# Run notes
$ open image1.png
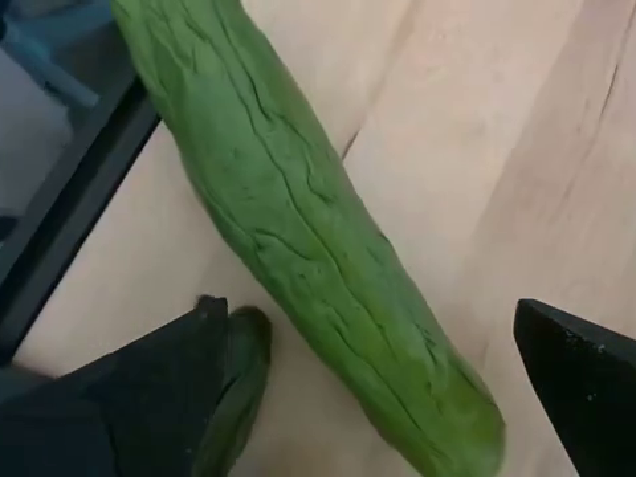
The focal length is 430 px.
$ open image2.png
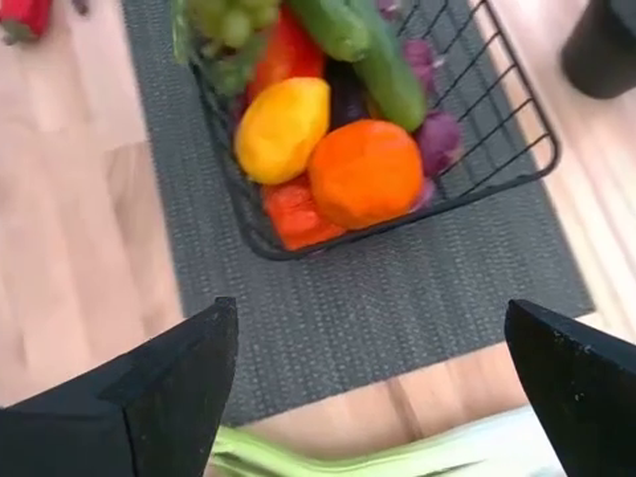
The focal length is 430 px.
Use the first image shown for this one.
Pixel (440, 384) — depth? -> ~9.6cm.
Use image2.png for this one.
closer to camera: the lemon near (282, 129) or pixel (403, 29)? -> The lemon near (282, 129).
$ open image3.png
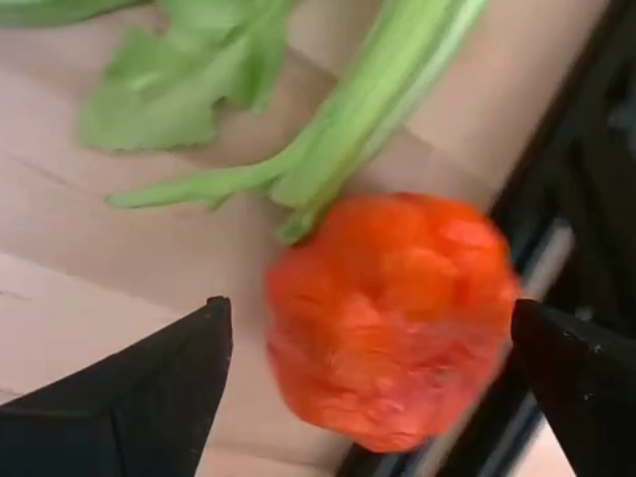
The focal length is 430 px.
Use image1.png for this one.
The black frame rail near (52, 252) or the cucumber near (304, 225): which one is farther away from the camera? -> The black frame rail.
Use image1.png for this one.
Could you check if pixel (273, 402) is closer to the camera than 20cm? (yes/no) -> Yes.
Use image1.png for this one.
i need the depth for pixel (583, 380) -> ~7.9cm.
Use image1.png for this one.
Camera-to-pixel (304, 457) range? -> ~11.8cm.
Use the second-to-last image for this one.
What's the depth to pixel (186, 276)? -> ~37.5cm.
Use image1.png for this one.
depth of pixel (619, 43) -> ~13.8cm.
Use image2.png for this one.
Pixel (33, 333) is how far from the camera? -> ~35.8cm.
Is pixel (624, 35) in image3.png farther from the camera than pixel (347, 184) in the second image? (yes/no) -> No.
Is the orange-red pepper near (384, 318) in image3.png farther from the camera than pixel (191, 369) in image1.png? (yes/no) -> Yes.
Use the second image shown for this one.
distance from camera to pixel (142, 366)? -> ~7.0cm.
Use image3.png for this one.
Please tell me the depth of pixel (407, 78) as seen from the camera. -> ~11.5cm.
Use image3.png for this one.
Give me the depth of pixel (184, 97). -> ~12.4cm.
